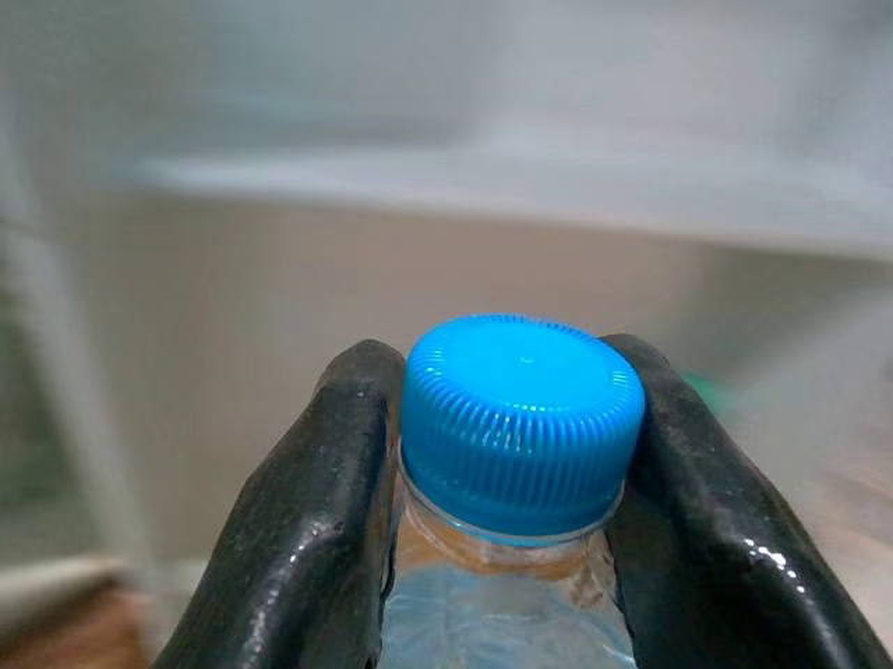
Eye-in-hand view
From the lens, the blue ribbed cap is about 2.5 in away.
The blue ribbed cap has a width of 1.1 in.
